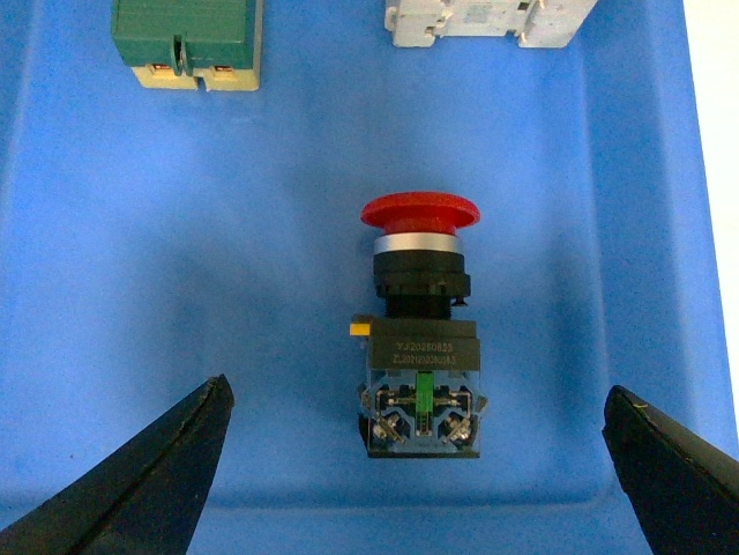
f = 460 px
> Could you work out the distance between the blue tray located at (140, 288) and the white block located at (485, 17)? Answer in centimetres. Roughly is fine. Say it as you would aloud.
Sixteen centimetres
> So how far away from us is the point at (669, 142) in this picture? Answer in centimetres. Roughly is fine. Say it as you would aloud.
Fifteen centimetres
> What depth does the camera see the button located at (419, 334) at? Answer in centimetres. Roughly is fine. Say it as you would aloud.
Thirteen centimetres
